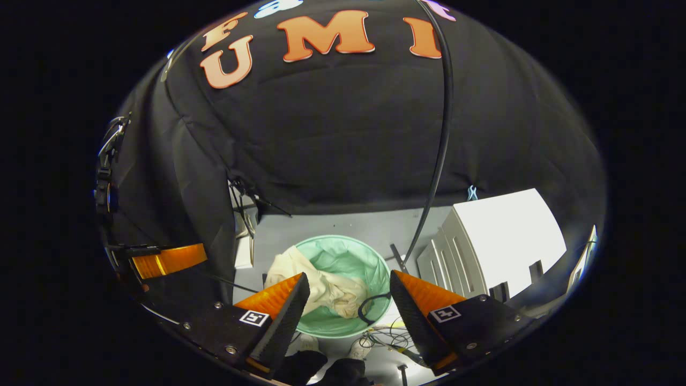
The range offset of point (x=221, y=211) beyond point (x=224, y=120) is 29 cm.
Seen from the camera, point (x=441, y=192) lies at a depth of 102 cm.
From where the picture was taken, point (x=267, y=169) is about 89 cm away.
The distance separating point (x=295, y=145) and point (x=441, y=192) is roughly 96 cm.
